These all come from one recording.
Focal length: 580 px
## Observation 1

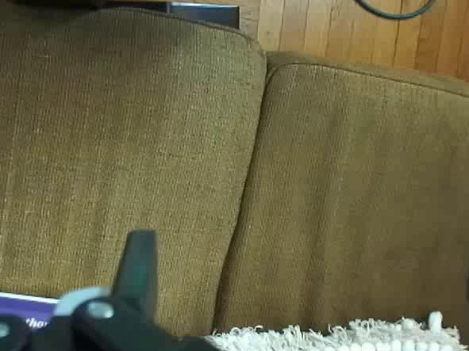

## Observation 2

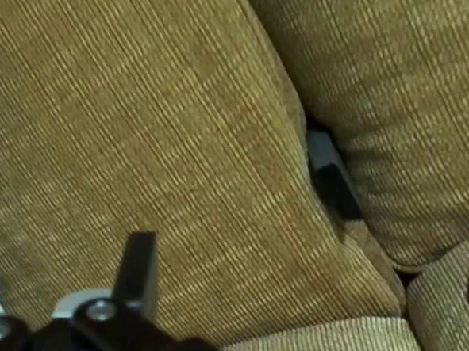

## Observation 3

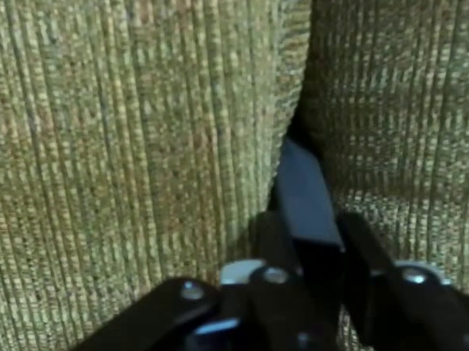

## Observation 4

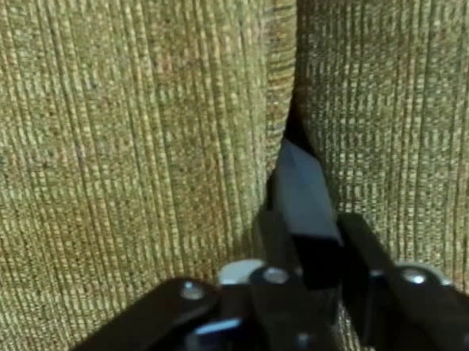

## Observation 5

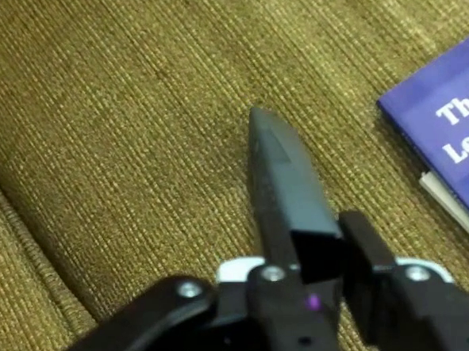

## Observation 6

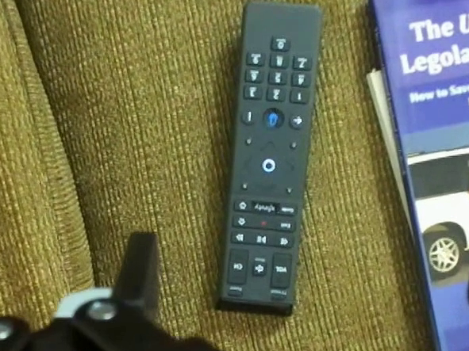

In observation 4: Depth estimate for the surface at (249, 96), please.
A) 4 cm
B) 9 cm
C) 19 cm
C
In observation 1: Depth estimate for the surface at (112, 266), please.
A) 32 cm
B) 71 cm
B
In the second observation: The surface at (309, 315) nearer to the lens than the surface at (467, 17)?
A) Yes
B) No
B
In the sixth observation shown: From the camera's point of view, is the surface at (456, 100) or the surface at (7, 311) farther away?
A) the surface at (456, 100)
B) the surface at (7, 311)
A
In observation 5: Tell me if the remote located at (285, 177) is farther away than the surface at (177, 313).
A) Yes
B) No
A
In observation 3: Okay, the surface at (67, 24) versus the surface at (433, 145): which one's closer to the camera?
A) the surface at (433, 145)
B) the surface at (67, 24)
B
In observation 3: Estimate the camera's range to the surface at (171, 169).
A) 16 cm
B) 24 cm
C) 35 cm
A
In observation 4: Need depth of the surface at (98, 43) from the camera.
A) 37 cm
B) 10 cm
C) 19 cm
C
